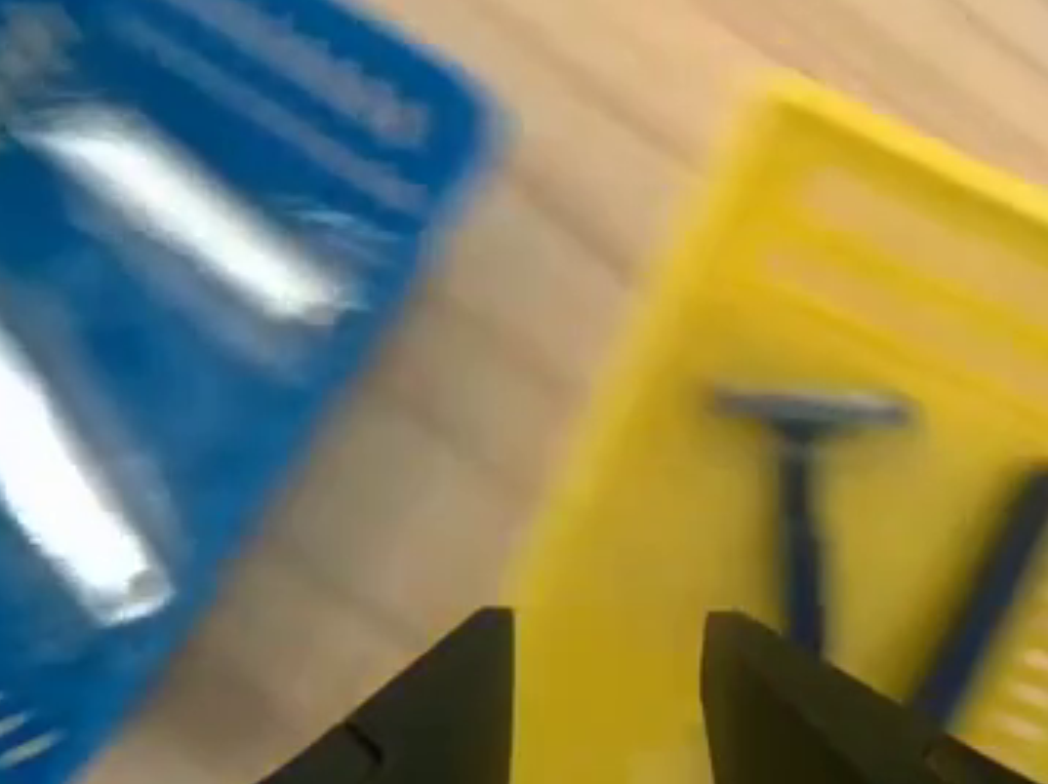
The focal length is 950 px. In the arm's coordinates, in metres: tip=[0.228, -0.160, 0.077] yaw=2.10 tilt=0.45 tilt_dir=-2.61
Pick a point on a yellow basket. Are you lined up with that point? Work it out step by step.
Yellow basket: at (985, 390)
Where the gripper would land: (589, 610)
Gap right in the image ≈ 0.082 m
Gap up in the image ≈ 0.046 m
Image right, in the arm's axes = (cos(yaw), sin(yaw)) = (cos(2.10), sin(2.10)) = (-0.505, 0.863)
Image up, in the arm's axes = (-sin(yaw), cos(yaw)) = (-0.863, -0.505)
Move = gap right × image right + gap up × image up = 0.082 × (-0.505, 0.863) + 0.046 × (-0.863, -0.505) = (-0.081, 0.048) m
Goal = tip + move = (0.228, -0.160) + (-0.081, 0.048) = (0.147, -0.112) m
Distance to move = √((-0.081)² + 0.048²) = 0.094 m
Lined up (within 0.02 m)? 0.094 ≥ 0.02, so no
